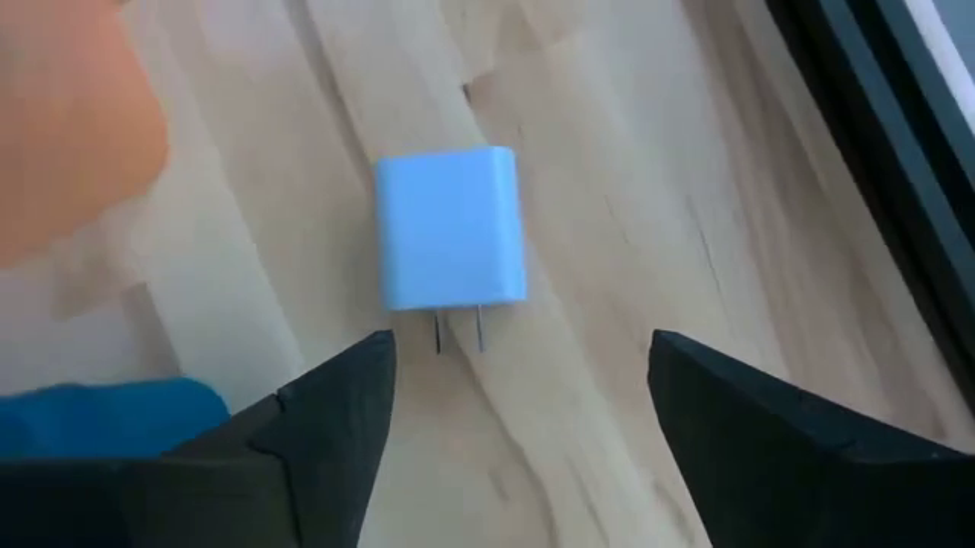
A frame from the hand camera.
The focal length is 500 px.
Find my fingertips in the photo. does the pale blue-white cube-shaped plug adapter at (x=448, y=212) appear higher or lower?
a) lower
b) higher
b
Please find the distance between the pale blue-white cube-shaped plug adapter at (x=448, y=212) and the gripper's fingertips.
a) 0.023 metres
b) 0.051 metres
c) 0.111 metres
b
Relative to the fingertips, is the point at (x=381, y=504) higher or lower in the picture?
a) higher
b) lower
b
